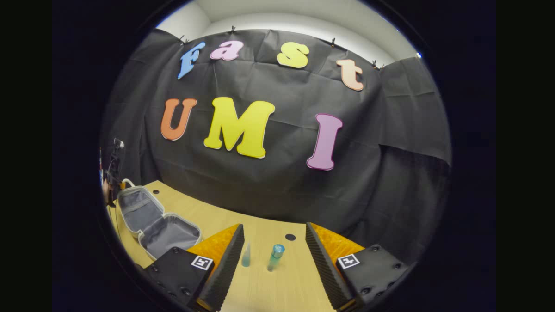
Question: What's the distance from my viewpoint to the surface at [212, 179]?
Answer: Approximately 79.2 cm.

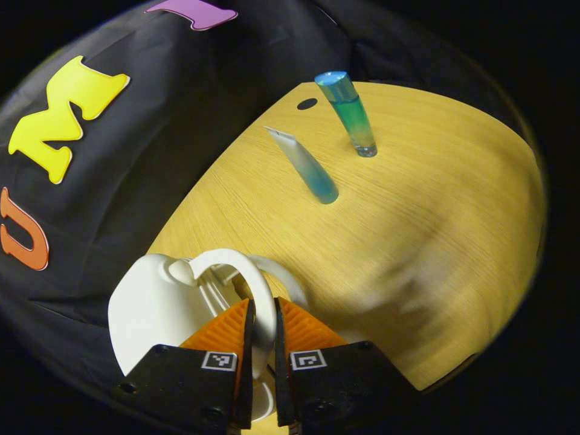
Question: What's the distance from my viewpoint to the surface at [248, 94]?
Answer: Approximately 39.6 cm.

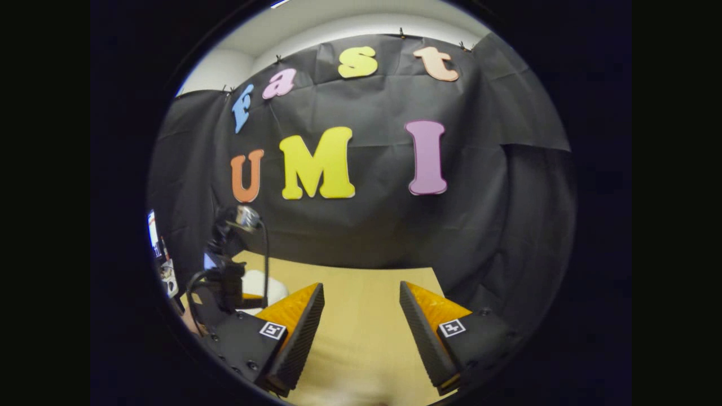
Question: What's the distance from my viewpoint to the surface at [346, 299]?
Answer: Approximately 63.3 cm.

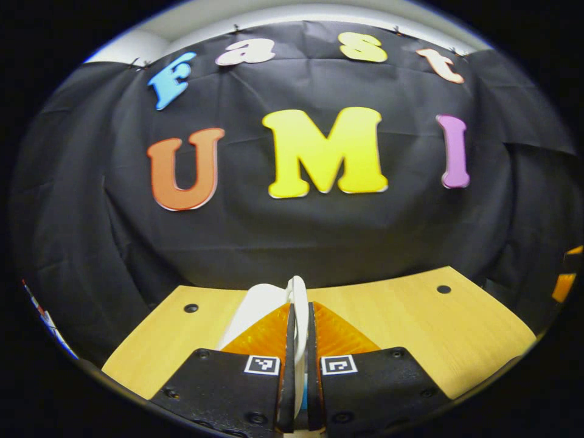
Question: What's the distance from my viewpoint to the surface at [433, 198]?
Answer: Approximately 51.9 cm.

